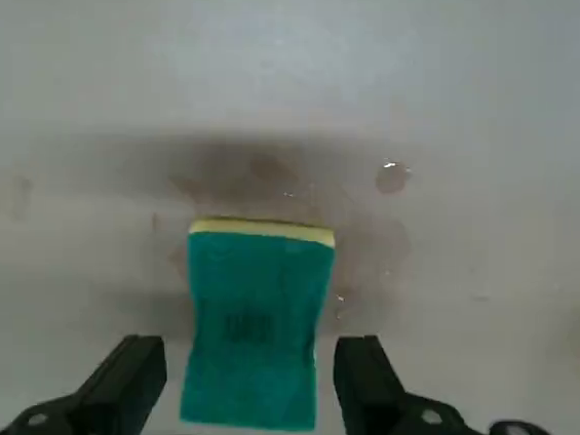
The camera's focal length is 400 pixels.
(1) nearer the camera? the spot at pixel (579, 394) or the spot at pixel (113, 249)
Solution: The spot at pixel (113, 249)
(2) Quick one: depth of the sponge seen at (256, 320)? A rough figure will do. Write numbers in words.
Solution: One hundred eighty-six millimetres
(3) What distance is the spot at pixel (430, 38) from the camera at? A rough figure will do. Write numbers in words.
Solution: One hundred eighty-three millimetres
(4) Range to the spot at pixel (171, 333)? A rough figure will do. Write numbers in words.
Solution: Two hundred twenty millimetres
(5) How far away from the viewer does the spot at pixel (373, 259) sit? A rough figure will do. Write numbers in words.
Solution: Two hundred thirteen millimetres
